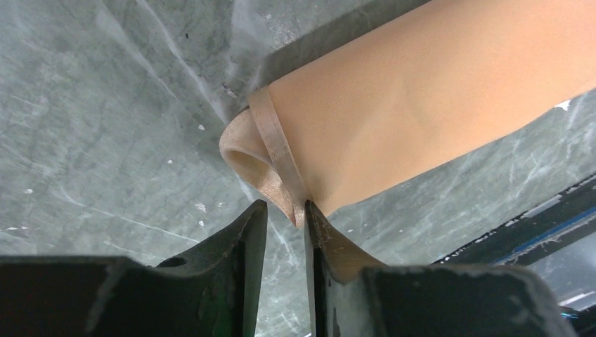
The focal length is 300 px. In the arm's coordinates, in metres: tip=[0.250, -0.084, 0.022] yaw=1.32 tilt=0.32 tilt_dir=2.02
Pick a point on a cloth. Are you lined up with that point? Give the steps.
Cloth: pixel (439, 82)
Going straight down, the gripper lands at: (284, 204)
Offset right in the picture ≈ 0.061 m
Offset up in the picture ≈ 0.060 m
Picture right, in the arm's axes = (cos(yaw), sin(yaw)) = (cos(1.32), sin(1.32)) = (0.248, 0.969)
Picture up, in the arm's axes = (-sin(yaw), cos(yaw)) = (-0.969, 0.248)
Move = offset right × picture right + offset up × picture up = 0.061 × (0.248, 0.969) + 0.060 × (-0.969, 0.248) = (-0.043, 0.074) m
Goal = tip + move = (0.250, -0.084) + (-0.043, 0.074) = (0.207, -0.010) m
Distance to move = √((-0.043)² + 0.074²) = 0.086 m
Lined up (within 0.02 m)? 0.086 ≥ 0.02, so no
